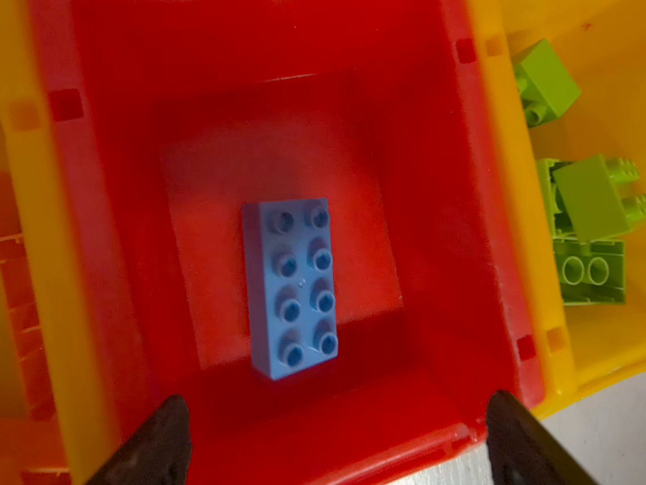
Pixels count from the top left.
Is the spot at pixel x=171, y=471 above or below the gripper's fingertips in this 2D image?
In the 2D image, the spot at pixel x=171, y=471 is below the gripper's fingertips.
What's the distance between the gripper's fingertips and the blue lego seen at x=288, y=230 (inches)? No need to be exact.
I estimate 3 in.
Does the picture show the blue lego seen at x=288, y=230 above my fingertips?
Yes.
